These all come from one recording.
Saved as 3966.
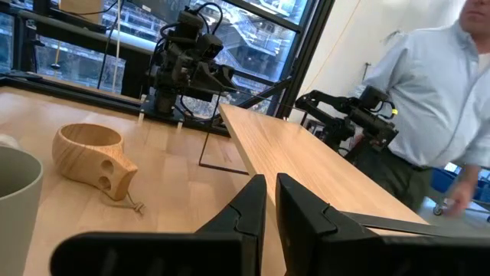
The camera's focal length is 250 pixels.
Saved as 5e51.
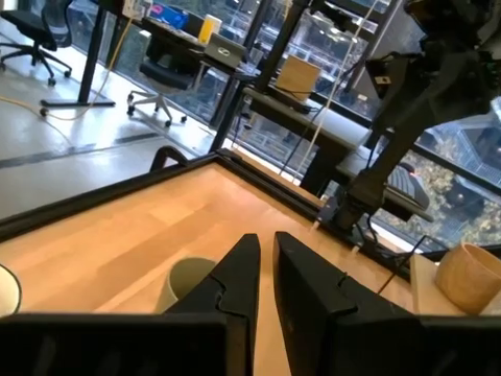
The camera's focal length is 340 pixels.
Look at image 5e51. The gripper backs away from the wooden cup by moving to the left.
